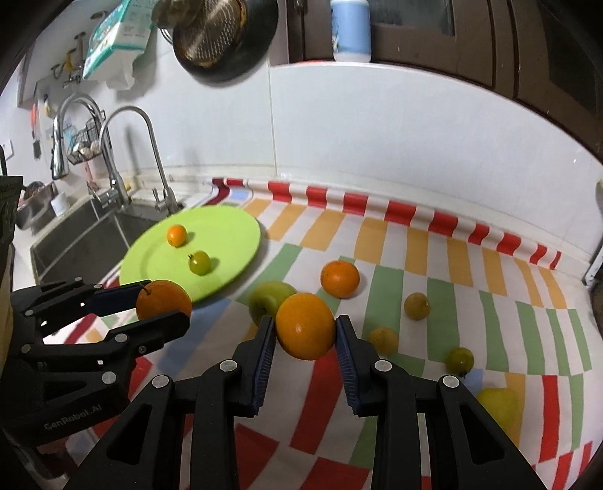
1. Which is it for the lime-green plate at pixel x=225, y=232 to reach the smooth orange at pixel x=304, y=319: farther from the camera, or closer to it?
closer
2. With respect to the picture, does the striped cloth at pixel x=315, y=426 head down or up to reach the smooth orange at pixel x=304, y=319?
up
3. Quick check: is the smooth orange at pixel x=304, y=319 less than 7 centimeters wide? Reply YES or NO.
YES
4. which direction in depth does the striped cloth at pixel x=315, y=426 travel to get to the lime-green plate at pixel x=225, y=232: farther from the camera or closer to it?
farther
